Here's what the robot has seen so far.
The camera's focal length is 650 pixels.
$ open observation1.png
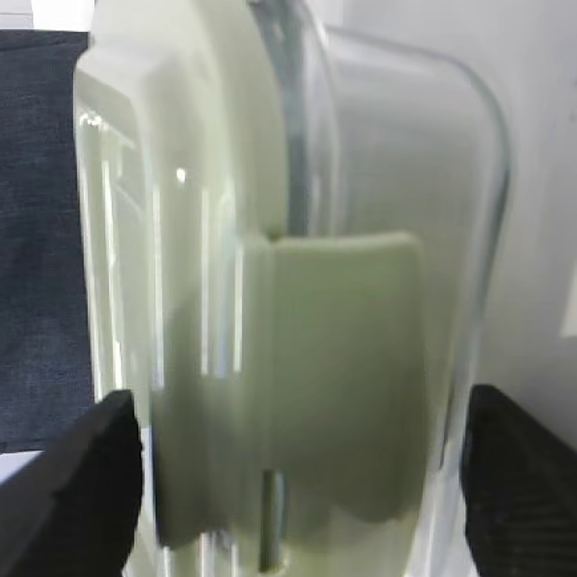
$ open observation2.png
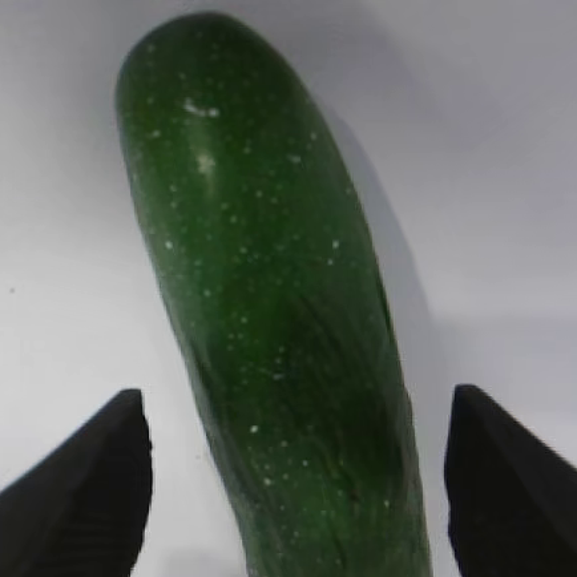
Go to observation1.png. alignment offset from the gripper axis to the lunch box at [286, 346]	0.1 inches to the left, 1.3 inches up
